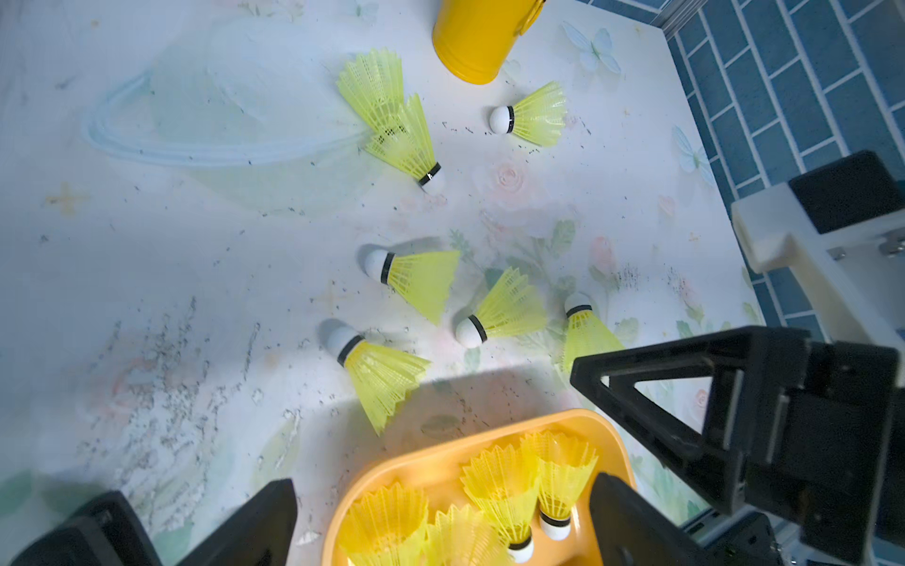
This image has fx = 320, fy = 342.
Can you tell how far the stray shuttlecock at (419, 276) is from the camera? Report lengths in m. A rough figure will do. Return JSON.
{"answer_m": 0.27}

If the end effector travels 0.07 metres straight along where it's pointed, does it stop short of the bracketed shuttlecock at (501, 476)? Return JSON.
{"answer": true}

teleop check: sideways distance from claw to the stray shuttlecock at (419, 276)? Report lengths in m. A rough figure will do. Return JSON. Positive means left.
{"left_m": 0.02}

